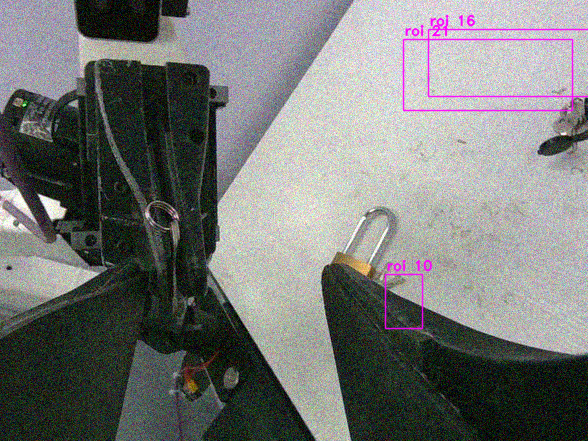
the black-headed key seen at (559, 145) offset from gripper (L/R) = Right: 28cm.
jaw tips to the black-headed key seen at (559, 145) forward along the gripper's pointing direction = 18cm.
